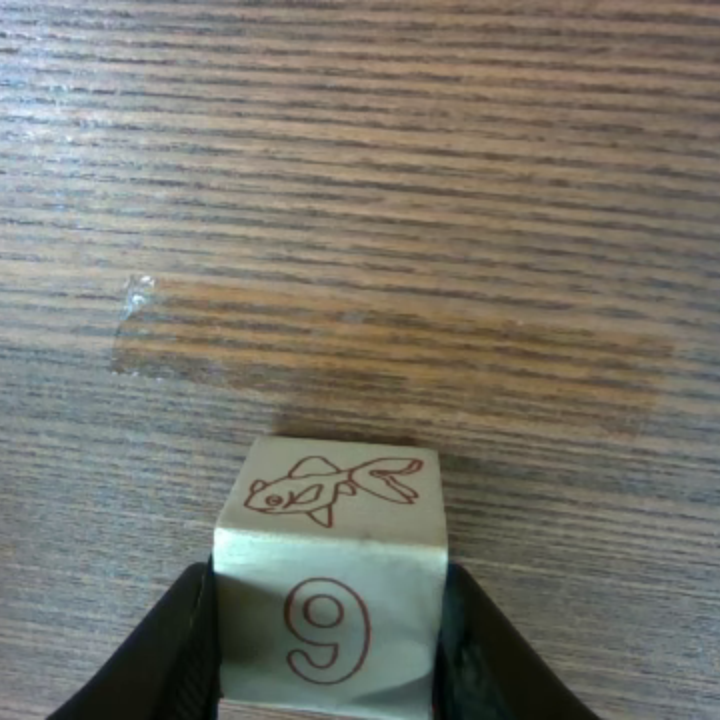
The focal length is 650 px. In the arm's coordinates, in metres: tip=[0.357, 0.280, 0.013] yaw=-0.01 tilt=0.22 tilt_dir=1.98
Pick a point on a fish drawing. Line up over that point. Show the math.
Fish drawing: at (307, 491)
Spot straight below the gripper: (328, 596)
Error right in the picture: about -0.004 m
Error up in the picture: about 0.016 m
Picture right, in the arm's axes = (cos(yaw), sin(yaw)) = (cos(-0.01), sin(-0.01)) = (1.000, -0.010)
Picture up, in the arm's axes = (-sin(yaw), cos(yaw)) = (0.010, 1.000)
Move = error right * picture right + error up * picture up = -0.004 * (1.000, -0.010) + 0.016 * (0.010, 1.000) = (-0.004, 0.016) m
Goal = tip + move = (0.357, 0.280) + (-0.004, 0.016) = (0.353, 0.296) m
Length of the move = sqrt((-0.004)^2 + 0.016^2) = 0.016 m
Lined up to begin with (within 0.02 m)? 0.016 < 0.02, so yes
